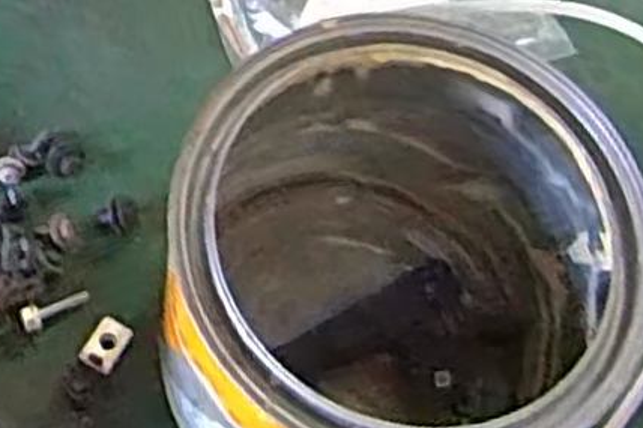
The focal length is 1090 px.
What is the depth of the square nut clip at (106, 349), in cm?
48.5
